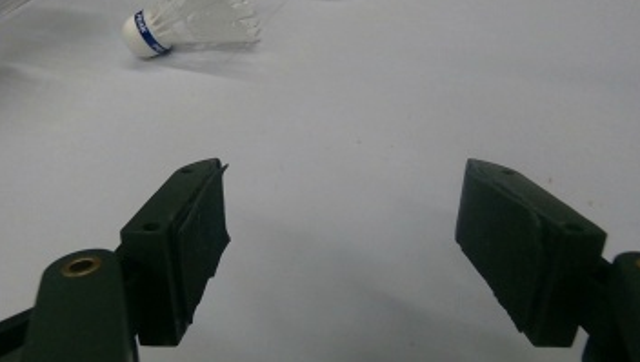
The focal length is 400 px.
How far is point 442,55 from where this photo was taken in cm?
20.6

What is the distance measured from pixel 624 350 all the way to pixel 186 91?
8.31 inches

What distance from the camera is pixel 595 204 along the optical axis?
0.457 ft

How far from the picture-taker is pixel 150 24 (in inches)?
8.81

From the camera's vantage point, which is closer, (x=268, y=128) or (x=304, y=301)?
(x=304, y=301)

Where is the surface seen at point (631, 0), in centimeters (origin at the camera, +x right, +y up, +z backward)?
(17.0, 9.9, -21.8)

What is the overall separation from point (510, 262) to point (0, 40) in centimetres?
37.9

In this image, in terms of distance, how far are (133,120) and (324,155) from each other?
109 millimetres

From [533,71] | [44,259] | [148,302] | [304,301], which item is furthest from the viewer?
[533,71]

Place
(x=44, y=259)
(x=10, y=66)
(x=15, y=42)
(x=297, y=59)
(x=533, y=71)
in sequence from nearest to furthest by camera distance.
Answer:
1. (x=44, y=259)
2. (x=533, y=71)
3. (x=297, y=59)
4. (x=10, y=66)
5. (x=15, y=42)

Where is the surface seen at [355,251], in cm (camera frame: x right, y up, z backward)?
(1.2, -2.5, -13.9)

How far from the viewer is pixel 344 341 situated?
0.12m

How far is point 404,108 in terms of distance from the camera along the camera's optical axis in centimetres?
18.4

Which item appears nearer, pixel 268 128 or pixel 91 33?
pixel 268 128

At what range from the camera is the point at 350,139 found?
0.17 m

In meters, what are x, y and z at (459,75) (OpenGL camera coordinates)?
(0.068, 0.052, -0.194)

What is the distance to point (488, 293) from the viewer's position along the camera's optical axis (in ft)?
0.41

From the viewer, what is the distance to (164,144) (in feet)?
0.62

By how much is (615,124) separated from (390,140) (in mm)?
90

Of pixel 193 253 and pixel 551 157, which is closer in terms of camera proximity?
pixel 193 253

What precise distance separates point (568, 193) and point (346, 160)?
83 mm

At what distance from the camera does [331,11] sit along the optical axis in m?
0.25

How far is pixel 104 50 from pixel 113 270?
0.25m
